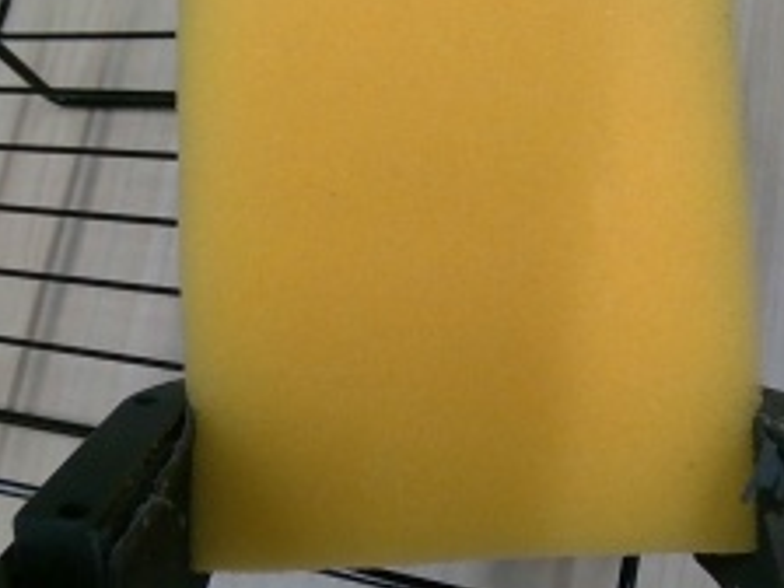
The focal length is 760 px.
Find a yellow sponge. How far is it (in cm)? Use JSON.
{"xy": [463, 239], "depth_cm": 8.5}
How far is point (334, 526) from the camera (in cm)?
8.4
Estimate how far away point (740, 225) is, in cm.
8.7
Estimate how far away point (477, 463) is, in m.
0.08
